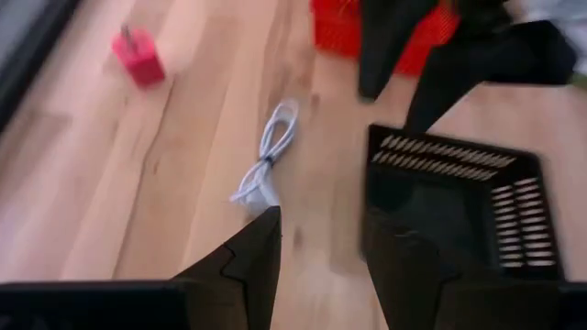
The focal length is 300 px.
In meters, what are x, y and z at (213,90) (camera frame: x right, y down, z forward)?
(-0.086, -0.081, 0.309)

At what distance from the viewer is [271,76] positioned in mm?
323

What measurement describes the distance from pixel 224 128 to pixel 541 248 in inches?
11.46

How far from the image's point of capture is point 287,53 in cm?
33.7

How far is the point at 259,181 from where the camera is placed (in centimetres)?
25.6

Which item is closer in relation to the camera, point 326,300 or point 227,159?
point 326,300

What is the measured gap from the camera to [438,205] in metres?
0.28

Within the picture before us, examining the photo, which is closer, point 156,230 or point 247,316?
point 247,316

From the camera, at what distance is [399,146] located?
0.26 metres

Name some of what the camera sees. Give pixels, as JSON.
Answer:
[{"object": "cable", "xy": [271, 157]}]

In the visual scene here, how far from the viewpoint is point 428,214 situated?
277 mm

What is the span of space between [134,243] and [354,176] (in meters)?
0.20

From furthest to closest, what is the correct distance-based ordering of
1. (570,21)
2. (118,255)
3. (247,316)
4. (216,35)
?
(570,21) → (216,35) → (118,255) → (247,316)

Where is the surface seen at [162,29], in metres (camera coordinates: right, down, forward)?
(-0.151, -0.156, 0.332)

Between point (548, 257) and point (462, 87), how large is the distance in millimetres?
162

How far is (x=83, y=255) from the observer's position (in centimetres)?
23.7

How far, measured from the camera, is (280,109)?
0.31 meters

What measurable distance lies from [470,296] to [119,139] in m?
0.30
